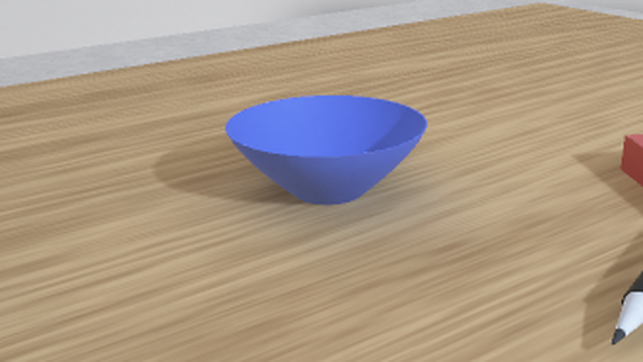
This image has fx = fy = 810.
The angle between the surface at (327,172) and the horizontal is 53°.
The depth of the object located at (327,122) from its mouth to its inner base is 3.7cm.
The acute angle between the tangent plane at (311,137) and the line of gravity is 43°.
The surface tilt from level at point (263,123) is 54°.
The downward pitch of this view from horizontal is 22°.
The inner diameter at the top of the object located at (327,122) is 11.3cm.
